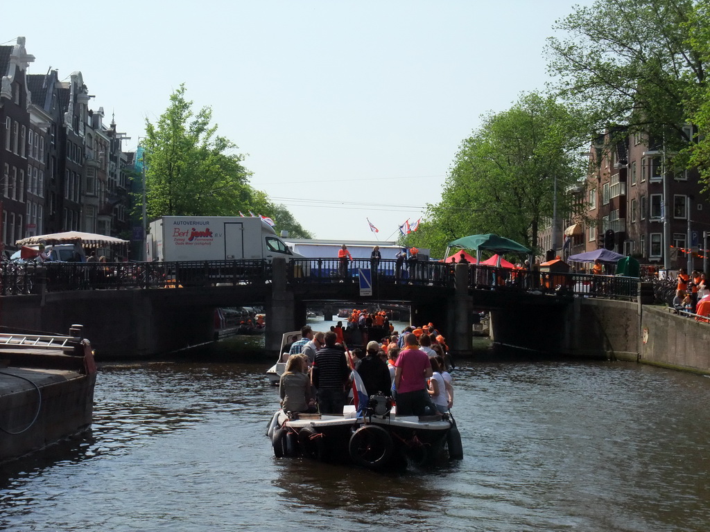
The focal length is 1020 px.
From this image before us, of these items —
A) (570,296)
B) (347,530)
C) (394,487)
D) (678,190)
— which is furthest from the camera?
(678,190)

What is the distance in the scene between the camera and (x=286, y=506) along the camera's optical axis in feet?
44.2

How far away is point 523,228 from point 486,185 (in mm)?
3933

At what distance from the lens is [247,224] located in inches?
1747

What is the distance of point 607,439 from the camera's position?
785 inches

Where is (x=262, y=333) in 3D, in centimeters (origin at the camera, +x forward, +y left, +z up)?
(7012, 638, -466)

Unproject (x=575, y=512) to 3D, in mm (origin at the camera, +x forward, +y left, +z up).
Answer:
(13383, -2906, -3243)

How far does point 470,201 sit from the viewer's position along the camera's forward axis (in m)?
70.5

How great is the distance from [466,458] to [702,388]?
14322mm

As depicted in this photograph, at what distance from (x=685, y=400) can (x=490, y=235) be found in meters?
21.3

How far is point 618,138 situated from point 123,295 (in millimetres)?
21622

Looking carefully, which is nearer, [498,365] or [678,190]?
[498,365]

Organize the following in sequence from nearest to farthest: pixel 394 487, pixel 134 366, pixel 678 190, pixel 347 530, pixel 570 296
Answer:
1. pixel 347 530
2. pixel 394 487
3. pixel 134 366
4. pixel 570 296
5. pixel 678 190

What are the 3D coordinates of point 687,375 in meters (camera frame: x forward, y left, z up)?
(32.97, -10.78, -3.56)

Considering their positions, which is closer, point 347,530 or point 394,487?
point 347,530

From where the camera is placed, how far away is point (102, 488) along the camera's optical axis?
1470 cm

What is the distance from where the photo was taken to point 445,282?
42.9m

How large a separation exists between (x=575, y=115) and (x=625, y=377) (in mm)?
14914

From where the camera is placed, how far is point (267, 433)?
18266mm

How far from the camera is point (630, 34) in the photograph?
42406 millimetres

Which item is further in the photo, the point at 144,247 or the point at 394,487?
the point at 144,247

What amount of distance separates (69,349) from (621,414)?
1259cm

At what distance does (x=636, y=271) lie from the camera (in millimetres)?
43938
